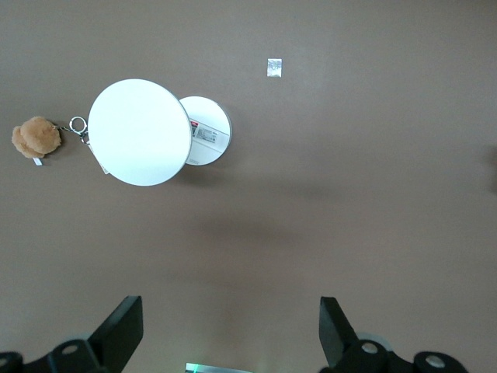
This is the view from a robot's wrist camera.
Prompt: Please check if the fluffy brown plush near x=36, y=137's width goes beyond 4 cm. Yes or no?
Response: Yes

